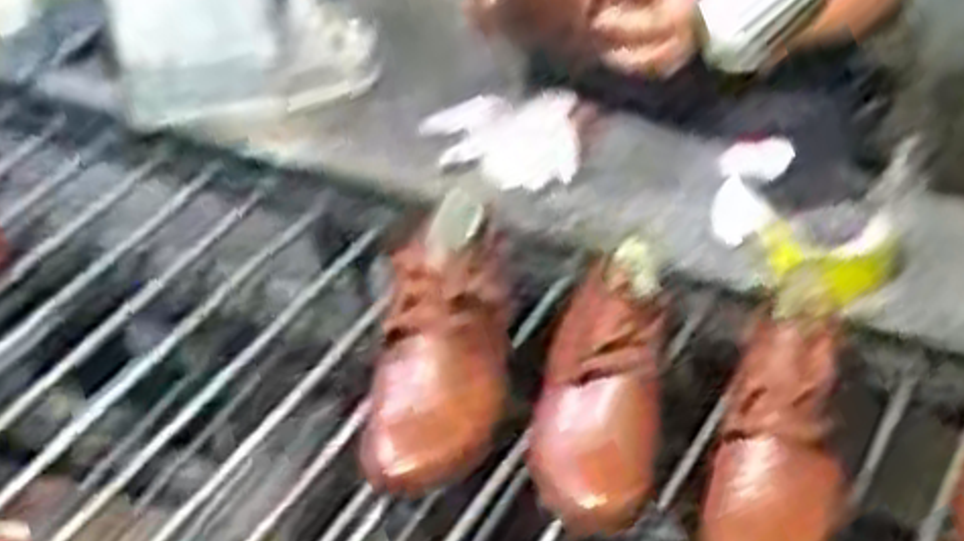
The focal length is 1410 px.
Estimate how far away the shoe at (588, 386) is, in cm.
110.7
